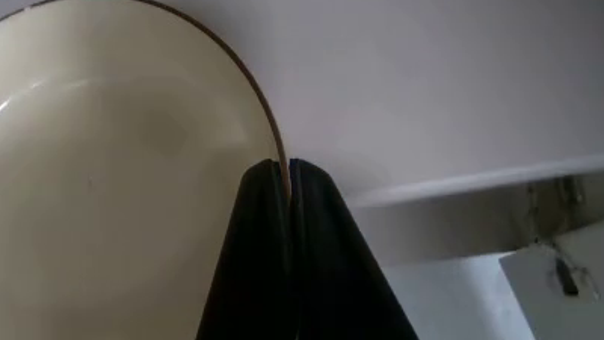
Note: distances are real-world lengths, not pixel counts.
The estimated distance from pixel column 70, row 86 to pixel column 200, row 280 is 78 millimetres.
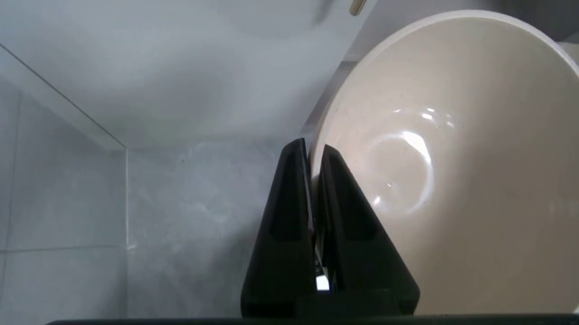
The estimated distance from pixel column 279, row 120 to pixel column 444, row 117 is 474 millimetres.
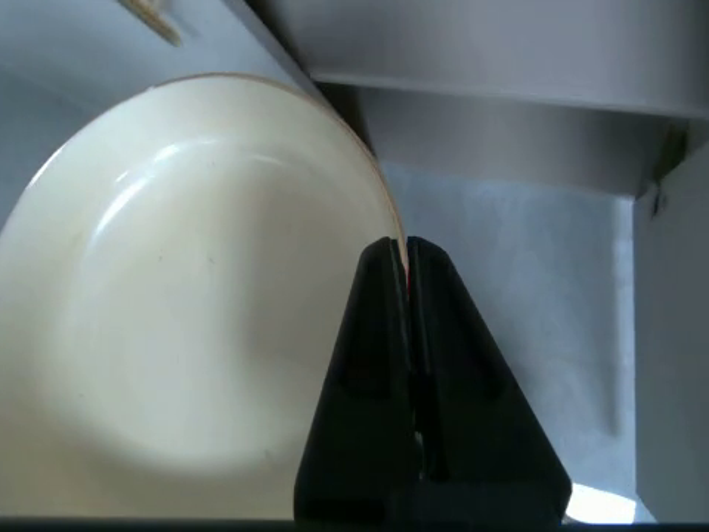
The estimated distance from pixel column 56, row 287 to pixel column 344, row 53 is 379 millimetres.
